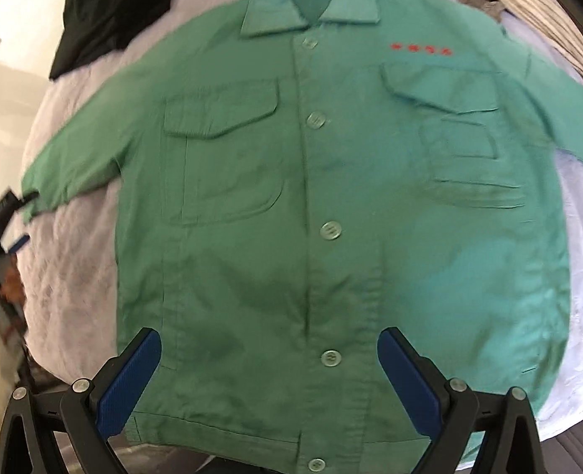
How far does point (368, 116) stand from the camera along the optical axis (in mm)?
203

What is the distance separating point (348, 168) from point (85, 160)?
0.368 meters

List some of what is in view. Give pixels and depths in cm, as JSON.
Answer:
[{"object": "green buttoned cotton jacket", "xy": [316, 205], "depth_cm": 20.5}, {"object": "bed", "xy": [74, 264], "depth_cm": 27.2}]

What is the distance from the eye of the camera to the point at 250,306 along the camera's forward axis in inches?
8.25

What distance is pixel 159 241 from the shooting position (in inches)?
9.27

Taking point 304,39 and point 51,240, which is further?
point 51,240

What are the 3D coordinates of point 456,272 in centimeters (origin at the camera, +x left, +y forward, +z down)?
(-13.3, 17.5, 2.6)

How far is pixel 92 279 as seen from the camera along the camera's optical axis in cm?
25.9

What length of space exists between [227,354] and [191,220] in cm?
12.8

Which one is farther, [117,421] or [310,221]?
[310,221]

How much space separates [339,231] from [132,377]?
17.0cm

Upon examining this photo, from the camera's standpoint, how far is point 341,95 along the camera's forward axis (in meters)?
0.209

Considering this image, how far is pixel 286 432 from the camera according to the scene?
188 mm

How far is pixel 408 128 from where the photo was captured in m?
0.195

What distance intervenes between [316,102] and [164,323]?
0.259m

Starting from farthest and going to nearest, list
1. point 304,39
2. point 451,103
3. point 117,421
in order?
point 304,39, point 451,103, point 117,421

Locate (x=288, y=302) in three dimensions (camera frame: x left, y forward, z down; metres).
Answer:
(0.002, 0.203, 0.053)

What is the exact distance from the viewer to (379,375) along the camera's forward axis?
0.179 meters
